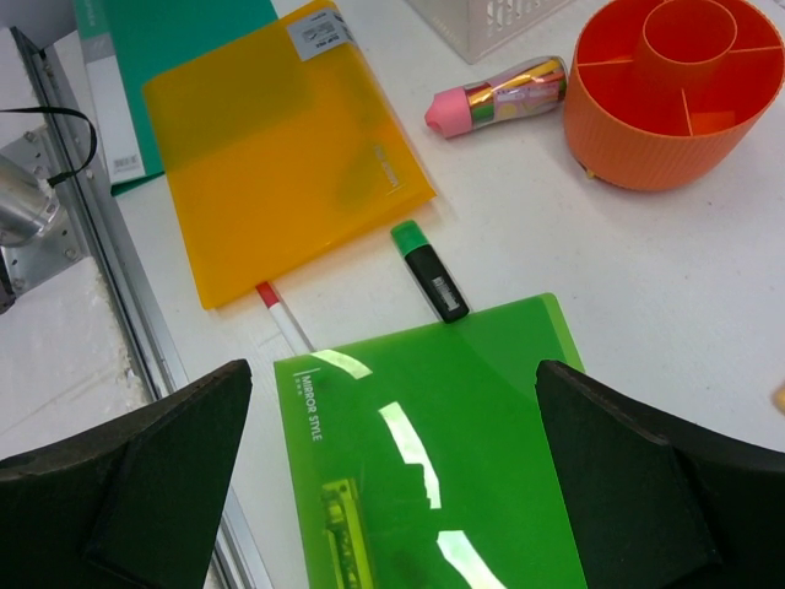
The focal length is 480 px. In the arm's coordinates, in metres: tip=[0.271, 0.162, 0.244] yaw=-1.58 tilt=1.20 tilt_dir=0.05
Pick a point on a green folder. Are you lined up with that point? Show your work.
Green folder: at (431, 453)
Spot straight below the gripper: (444, 435)
Offset right in the image: about -0.010 m
Offset up in the image: about -0.014 m
Image right, in the arm's axes = (cos(yaw), sin(yaw)) = (cos(-1.58), sin(-1.58)) = (-0.009, -1.000)
Image up, in the arm's axes = (-sin(yaw), cos(yaw)) = (1.000, -0.009)
Move = offset right * image right + offset up * image up = -0.010 * (-0.009, -1.000) + (-0.014) * (1.000, -0.009) = (-0.014, 0.010) m
Target = tip + move = (0.271, 0.162) + (-0.014, 0.010) = (0.257, 0.172) m
Length of the move = sqrt((-0.014)^2 + 0.010^2) = 0.017 m
Lined up (within 0.02 m)? 0.017 < 0.02, so yes
